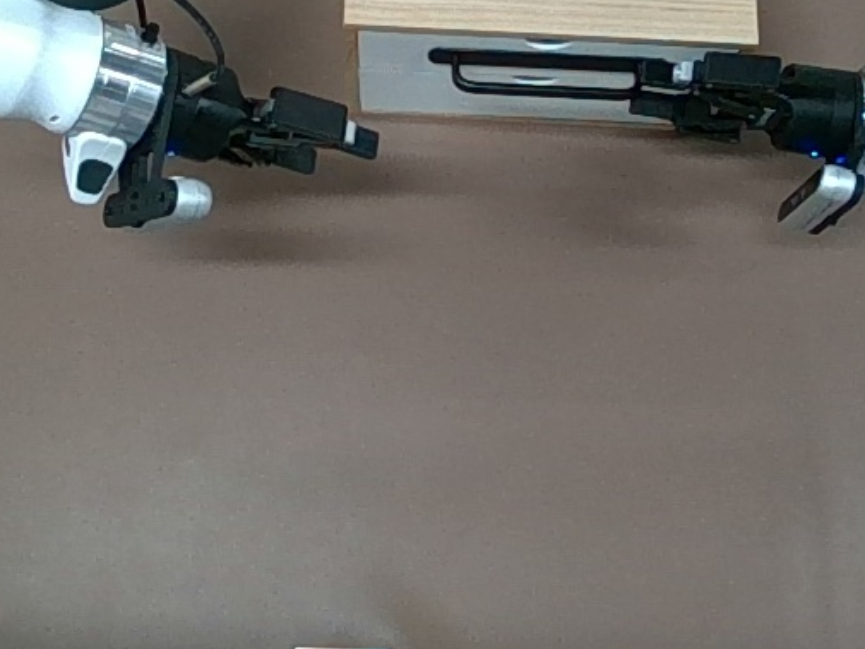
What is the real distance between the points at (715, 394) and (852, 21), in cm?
42.5
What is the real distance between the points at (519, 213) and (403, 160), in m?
0.127
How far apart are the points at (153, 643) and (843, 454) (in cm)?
64.3
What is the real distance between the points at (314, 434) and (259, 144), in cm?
33.5
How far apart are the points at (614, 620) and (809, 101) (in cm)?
47.9
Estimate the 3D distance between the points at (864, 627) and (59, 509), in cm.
72.0
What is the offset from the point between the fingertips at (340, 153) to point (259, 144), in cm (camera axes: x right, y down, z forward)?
-5.8, -0.5, -6.9
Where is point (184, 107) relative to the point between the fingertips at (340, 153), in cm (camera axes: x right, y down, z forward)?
-10.7, -3.1, -11.5
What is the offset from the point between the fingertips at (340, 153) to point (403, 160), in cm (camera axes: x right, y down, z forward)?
6.0, 0.4, 22.4
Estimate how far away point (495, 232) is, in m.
1.098
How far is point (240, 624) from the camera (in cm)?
98.0
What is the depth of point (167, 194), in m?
0.745
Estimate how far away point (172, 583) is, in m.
0.994
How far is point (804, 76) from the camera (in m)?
0.908
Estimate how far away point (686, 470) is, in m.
1.023
